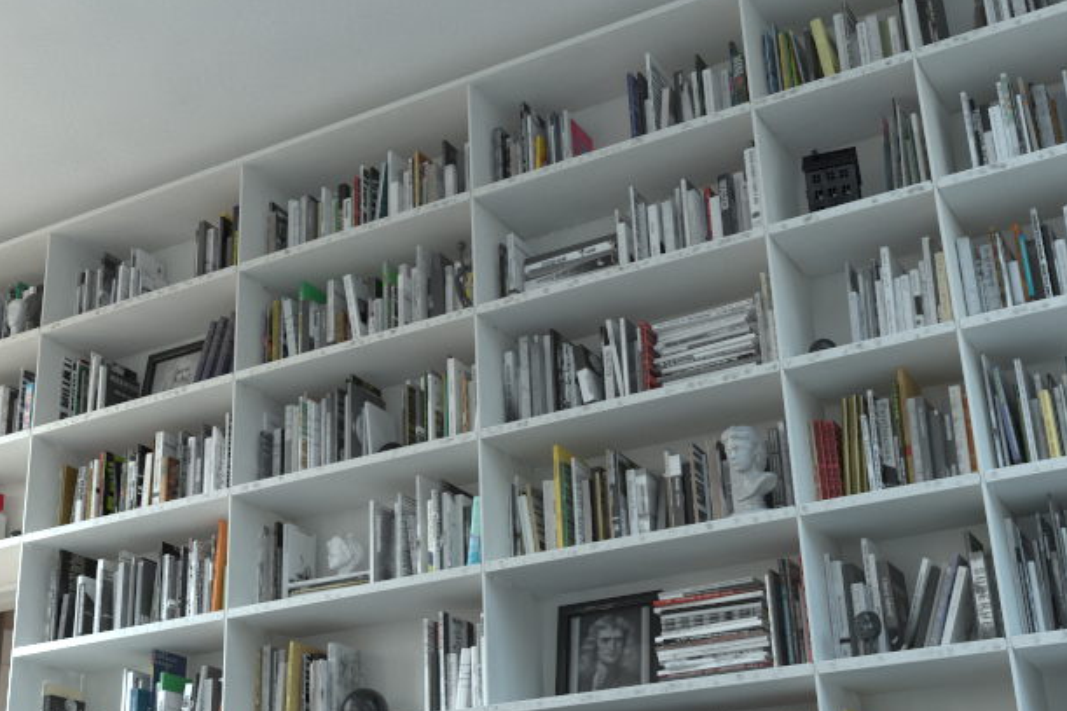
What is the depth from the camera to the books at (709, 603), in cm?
384.2
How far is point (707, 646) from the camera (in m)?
3.795
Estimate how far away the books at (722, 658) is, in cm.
379.5
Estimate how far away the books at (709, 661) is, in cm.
378.2
